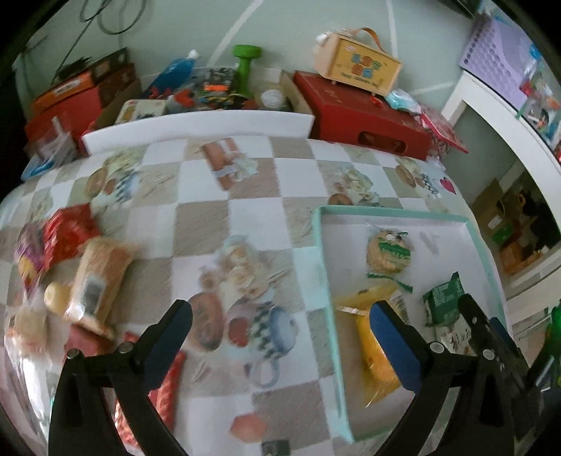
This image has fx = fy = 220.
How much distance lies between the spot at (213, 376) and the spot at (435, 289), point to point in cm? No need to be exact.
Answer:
23 cm
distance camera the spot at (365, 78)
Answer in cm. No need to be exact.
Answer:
40 cm
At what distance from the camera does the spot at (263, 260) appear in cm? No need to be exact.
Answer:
21 cm
